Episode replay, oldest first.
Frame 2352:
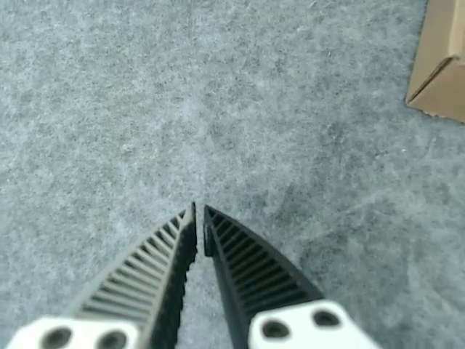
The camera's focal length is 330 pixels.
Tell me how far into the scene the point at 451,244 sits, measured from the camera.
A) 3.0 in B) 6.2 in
B
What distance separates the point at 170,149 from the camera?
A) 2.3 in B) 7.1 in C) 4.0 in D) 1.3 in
B
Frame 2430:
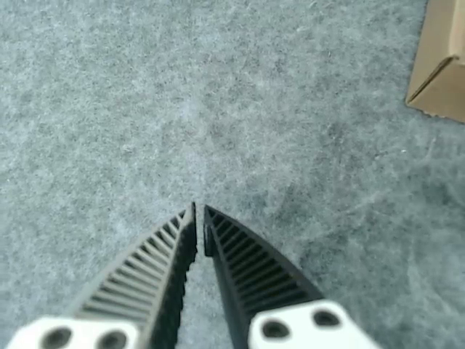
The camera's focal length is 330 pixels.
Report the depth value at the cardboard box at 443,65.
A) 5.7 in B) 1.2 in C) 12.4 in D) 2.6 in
A
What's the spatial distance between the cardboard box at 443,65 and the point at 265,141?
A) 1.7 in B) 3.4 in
B
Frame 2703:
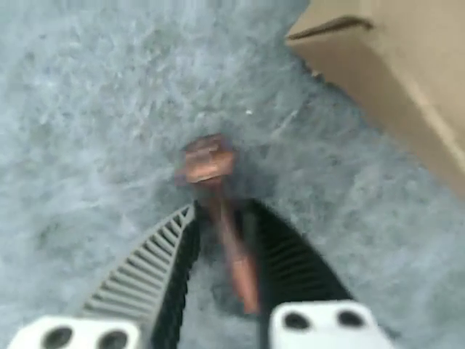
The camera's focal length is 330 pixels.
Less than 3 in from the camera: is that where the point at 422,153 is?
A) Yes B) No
B
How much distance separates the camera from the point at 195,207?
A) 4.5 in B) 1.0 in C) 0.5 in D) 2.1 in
A
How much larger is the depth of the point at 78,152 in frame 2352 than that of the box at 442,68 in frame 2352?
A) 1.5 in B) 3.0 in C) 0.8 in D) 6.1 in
A
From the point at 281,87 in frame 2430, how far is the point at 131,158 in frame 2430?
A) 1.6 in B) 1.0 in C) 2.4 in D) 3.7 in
D
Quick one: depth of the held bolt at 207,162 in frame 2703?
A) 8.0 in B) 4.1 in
B
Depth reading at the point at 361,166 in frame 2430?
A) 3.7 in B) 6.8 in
B
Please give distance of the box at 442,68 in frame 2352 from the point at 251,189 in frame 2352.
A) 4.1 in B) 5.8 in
A
